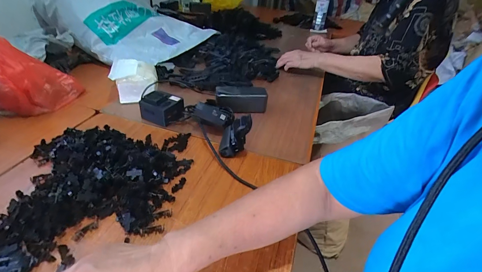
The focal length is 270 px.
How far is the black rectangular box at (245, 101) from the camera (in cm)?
67.4
